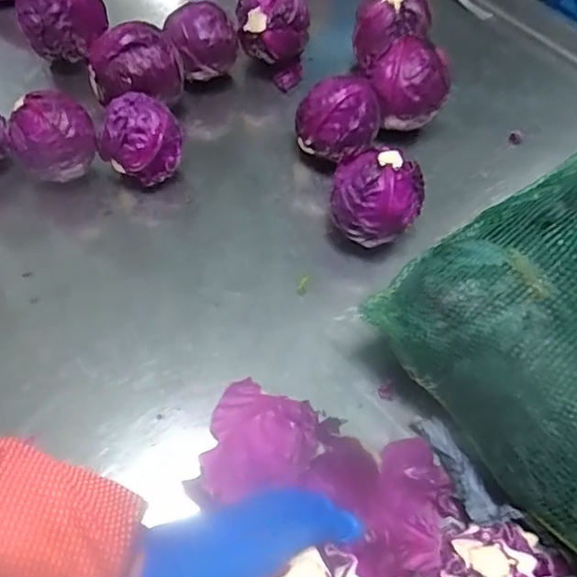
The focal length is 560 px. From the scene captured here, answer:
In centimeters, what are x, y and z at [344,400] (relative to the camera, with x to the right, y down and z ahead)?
(5.9, 11.9, 59.6)

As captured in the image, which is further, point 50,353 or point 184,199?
point 184,199

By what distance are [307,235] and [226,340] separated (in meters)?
0.185

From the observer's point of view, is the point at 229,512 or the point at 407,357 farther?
the point at 407,357

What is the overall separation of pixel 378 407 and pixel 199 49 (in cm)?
53.2

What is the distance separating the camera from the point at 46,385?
57.1 centimetres

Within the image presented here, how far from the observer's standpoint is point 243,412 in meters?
0.554

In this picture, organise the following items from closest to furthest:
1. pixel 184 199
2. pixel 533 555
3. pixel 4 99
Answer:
pixel 533 555 < pixel 184 199 < pixel 4 99

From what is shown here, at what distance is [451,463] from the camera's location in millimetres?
557

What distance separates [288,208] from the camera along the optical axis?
748 mm

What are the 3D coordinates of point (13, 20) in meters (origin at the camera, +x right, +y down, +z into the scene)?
(-0.444, -0.428, 0.919)

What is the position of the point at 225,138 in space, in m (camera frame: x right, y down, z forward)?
(-0.096, -0.221, 0.855)

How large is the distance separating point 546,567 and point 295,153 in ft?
1.859

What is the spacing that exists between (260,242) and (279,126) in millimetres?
213

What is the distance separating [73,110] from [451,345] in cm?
50.3

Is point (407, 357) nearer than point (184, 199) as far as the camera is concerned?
Yes

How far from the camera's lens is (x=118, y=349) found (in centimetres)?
59.9

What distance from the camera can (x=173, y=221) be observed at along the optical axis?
28.68 inches

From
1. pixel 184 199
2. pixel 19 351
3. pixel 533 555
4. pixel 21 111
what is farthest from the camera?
pixel 184 199

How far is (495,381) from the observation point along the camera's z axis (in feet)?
1.643

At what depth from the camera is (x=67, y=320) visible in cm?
61.9

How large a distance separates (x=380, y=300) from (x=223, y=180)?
0.318 m

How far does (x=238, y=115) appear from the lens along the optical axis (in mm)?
864
